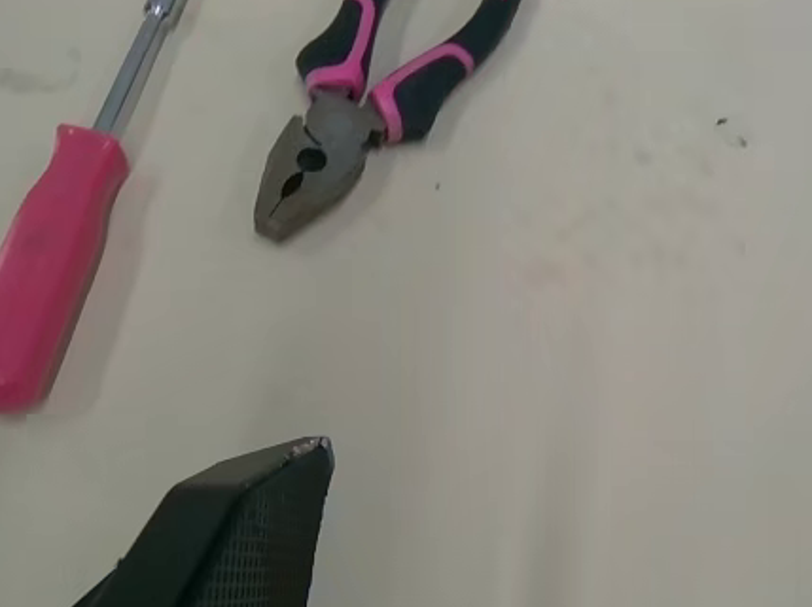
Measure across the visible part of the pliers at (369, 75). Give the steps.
Real size ≈ 4.7 cm
Endpoints: (317, 39), (433, 120)
Size in pixels = √((433 − 317)² + (120 − 39)²) = 141 px
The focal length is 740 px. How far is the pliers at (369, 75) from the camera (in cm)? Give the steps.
Distance = focal length × real size / size in pixels = 740 × 4.7 / 141 = 24.7 cm
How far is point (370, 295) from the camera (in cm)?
24.1
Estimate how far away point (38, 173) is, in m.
0.228
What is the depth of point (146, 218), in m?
0.231
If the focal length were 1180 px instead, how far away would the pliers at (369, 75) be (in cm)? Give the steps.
Distance = focal length × real size / size in pixels = 1180 × 4.7 / 141 = 39.3 cm
